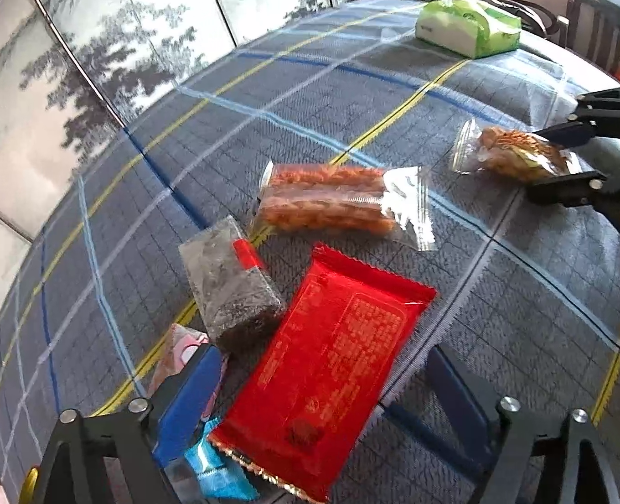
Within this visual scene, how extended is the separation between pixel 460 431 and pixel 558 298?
0.098 m

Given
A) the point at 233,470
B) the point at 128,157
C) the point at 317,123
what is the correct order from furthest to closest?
the point at 128,157 → the point at 317,123 → the point at 233,470

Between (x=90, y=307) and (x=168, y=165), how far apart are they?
0.485 feet

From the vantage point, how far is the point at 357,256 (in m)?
0.144

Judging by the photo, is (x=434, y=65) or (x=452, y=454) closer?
(x=452, y=454)

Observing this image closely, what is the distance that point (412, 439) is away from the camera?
9.5 cm

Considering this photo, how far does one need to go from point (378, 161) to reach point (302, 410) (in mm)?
151

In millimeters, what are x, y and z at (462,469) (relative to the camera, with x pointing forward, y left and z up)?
(81, -66, -94)

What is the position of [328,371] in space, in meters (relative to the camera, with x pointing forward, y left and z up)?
(0.107, -0.007, -0.049)

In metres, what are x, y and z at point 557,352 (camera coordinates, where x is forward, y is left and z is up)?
(0.092, -0.122, -0.048)

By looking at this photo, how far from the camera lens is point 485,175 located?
0.150 metres

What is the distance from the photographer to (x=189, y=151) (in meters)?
0.237

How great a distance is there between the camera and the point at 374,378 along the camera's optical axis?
4.03 inches

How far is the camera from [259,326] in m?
0.122

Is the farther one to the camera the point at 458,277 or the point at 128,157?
the point at 128,157

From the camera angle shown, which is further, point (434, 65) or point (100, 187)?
point (100, 187)

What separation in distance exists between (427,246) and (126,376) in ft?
0.653

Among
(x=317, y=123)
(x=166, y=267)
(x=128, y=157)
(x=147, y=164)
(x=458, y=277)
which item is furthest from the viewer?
(x=128, y=157)

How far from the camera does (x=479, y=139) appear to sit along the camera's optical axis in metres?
0.151

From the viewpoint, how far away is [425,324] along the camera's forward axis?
0.390 feet

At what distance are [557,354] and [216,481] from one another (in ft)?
0.568

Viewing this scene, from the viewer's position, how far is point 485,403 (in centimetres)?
6.1

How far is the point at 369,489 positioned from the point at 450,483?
0.037 meters
